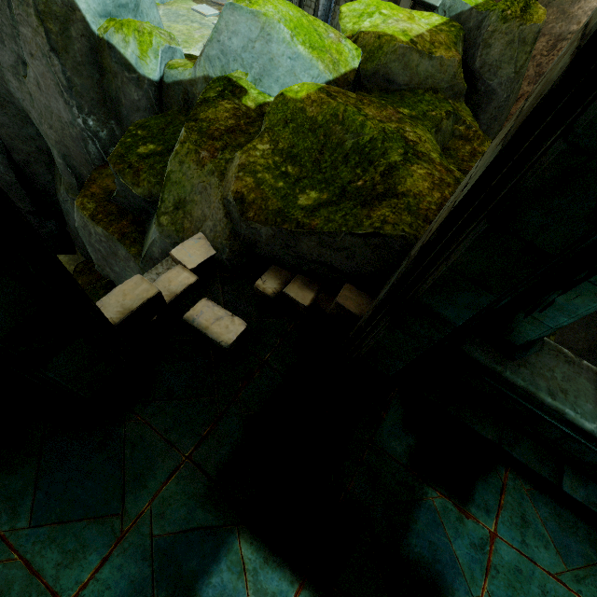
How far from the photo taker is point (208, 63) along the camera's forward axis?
15.5 ft

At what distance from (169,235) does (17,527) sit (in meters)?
3.04

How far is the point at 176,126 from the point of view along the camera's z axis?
16.2 feet

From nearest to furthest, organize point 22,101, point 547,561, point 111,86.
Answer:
point 547,561, point 111,86, point 22,101

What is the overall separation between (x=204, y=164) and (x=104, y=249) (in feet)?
9.00

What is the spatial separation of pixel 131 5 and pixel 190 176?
12.9 feet

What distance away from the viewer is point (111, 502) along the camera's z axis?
237cm

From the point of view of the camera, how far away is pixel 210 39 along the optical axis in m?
4.52

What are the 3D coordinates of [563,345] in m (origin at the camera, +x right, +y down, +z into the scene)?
(6.40, 1.14, 7.20)

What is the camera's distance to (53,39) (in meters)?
4.40

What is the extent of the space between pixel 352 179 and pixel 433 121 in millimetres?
2551

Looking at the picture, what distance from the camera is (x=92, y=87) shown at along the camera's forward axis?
4.99m

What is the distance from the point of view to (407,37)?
520cm

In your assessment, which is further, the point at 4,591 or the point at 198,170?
the point at 198,170

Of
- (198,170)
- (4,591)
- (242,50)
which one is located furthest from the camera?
(242,50)

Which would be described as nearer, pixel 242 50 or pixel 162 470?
pixel 162 470

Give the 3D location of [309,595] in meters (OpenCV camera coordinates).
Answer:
(0.08, 2.27, 2.28)

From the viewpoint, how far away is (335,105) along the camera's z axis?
3723 mm

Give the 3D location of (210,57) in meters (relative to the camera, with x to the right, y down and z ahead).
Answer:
(-1.37, -3.76, 4.65)

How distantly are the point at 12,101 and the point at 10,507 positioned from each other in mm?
7328

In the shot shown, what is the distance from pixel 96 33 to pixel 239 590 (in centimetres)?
739

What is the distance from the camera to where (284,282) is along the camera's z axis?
3588 millimetres

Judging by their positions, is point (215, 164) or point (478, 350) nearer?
point (478, 350)
